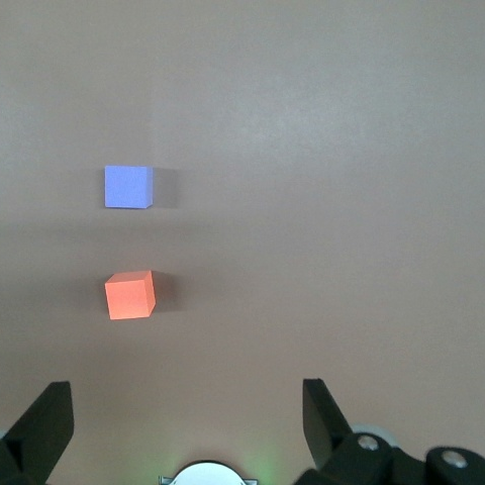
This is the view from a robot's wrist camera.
Tell me the up/down offset of the blue block relative to the end effector's line of sight in the wrist image. Use m. -> up by 0.099
does the gripper need to shift right to line up with the blue block
Answer yes or no. -> no
how far till the fingertips are even with the blue block
Use m. Just the number. -> 0.421
